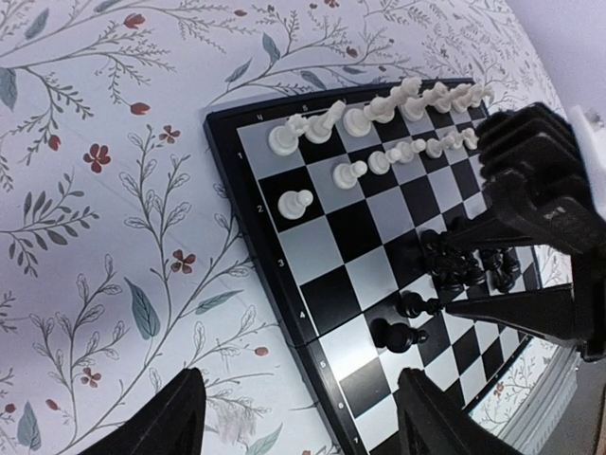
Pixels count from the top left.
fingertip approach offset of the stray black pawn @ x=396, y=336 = 0.07 meters
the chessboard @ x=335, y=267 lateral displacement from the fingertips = 0.02 meters to the right
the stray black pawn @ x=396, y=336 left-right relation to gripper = right
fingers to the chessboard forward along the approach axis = 0.10 meters
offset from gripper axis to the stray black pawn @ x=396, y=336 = 0.06 meters to the right, 0.06 meters down
